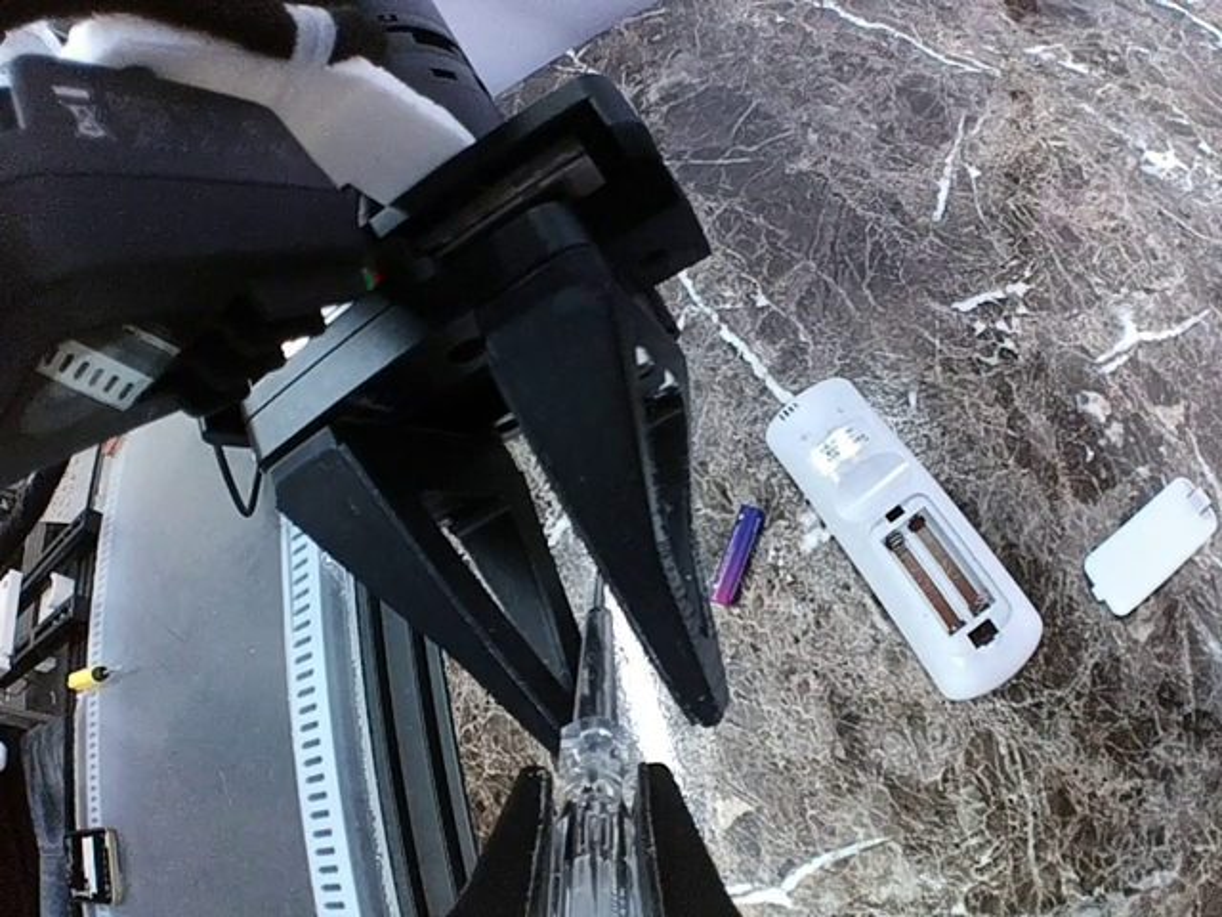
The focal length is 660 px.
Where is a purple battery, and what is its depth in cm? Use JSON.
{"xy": [749, 524], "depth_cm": 26.6}
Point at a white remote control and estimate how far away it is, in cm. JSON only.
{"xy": [948, 593], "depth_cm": 20.9}
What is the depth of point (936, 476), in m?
0.243
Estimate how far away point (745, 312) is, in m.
0.317
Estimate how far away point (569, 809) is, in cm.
7.8
